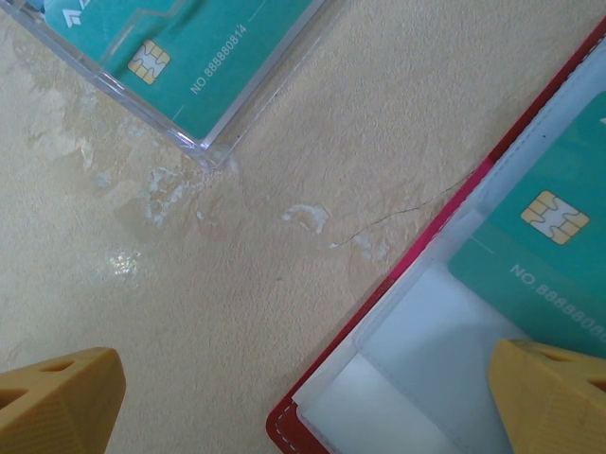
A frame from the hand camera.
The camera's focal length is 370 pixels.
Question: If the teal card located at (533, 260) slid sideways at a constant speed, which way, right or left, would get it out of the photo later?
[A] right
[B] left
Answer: B

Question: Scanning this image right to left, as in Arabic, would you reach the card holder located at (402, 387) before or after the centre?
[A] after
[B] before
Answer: B

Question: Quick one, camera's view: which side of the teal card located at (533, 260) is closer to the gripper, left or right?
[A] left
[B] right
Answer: A

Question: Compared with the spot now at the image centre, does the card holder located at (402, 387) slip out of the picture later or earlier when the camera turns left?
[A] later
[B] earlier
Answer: B

